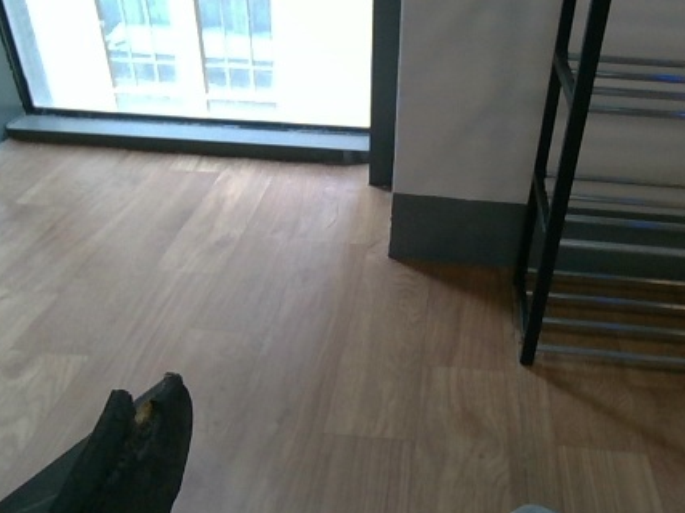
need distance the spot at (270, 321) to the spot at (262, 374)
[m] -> 0.105 meters
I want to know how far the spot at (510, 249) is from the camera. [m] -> 0.957 meters
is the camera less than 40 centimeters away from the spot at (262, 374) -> no
